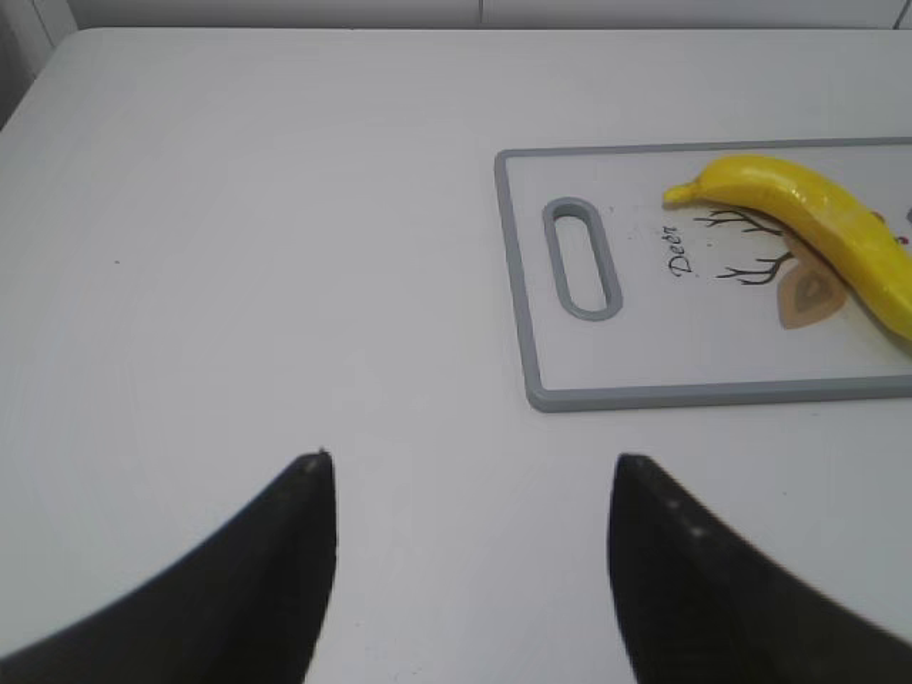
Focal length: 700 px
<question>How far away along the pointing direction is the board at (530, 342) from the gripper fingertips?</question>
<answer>Around 0.288 meters to go.</answer>
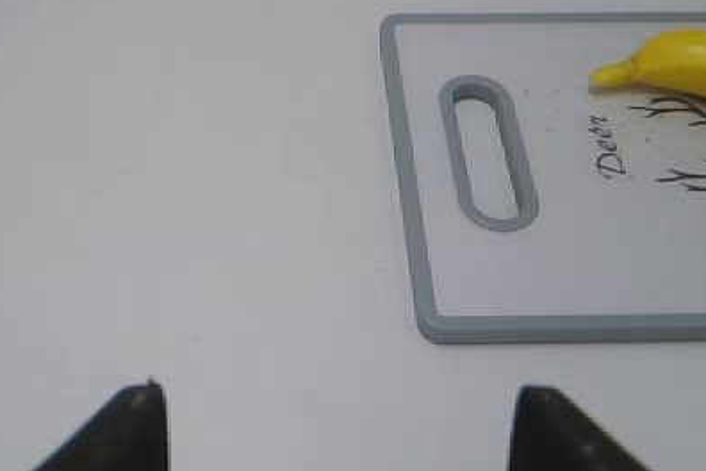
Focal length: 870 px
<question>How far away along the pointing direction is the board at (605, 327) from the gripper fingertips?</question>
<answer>Around 0.254 meters to go.</answer>
